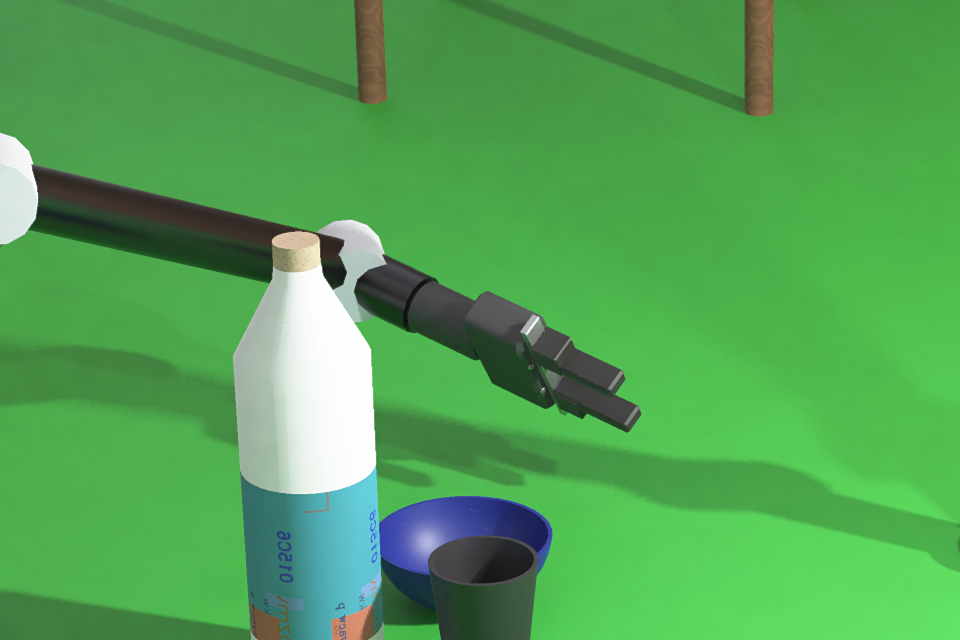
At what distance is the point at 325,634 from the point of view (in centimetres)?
219.8

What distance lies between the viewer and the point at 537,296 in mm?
2854

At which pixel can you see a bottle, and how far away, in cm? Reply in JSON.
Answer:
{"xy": [307, 459], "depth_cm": 214.9}

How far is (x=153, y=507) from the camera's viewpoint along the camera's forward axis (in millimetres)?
2502

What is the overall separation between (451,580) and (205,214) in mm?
386

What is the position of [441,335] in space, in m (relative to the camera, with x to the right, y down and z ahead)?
(-0.028, 0.011, 2.494)

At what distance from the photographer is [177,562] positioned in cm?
241.8

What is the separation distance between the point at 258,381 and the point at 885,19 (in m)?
1.528

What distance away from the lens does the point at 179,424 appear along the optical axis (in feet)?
8.651

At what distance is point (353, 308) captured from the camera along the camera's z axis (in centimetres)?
253.7

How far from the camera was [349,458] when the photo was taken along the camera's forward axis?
85.07 inches

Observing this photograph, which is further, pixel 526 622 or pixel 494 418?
pixel 494 418

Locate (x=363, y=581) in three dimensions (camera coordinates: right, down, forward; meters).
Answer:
(-0.075, 0.169, 2.200)

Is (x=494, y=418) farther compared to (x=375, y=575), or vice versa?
(x=494, y=418)

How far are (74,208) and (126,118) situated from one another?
39.06 inches

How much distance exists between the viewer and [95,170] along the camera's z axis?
3170 millimetres

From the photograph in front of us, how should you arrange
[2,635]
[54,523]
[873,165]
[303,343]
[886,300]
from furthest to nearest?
[873,165], [886,300], [54,523], [2,635], [303,343]

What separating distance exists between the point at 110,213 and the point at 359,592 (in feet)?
1.113
